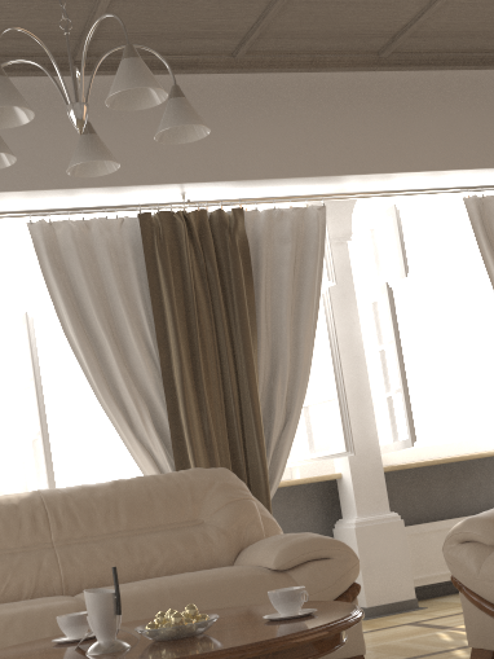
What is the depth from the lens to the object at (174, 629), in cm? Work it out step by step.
Opposite edges: (138, 633), (219, 617)
Real size parallel to the image plane ≈ 21.8 cm
Apparent size = √((219 − 138)² + (633 − 617)²) = 83 px
Focal length ≈ 1150 px
Distance = focal length × real size ÷ apparent size = 1150 × 21.8 ÷ 83 = 302.0 cm
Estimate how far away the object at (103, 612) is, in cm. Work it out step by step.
Opposite edges: (112, 567), (126, 650)
Real size parallel to the image plane ≈ 21.8 cm
Apparent size = √((126 − 112)² + (650 − 567)²) = 84 px
Distance = focal length × real size ÷ apparent size = 1150 × 21.8 ÷ 84 = 298.5 cm
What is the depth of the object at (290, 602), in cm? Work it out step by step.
Opposite edges: (267, 594), (307, 594)
Real size parallel to the image plane ≈ 11.0 cm
Apparent size = 307 − 267 = 40 px
Distance = focal length × real size ÷ apparent size = 1150 × 11.0 ÷ 40 = 316.2 cm
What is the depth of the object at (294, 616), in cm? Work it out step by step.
Opposite edges: (263, 619), (317, 611)
Real size parallel to the image plane ≈ 14.9 cm
Apparent size = √((317 − 263)² + (619 − 611)²) = 55 px
Distance = focal length × real size ÷ apparent size = 1150 × 14.9 ÷ 55 = 311.5 cm
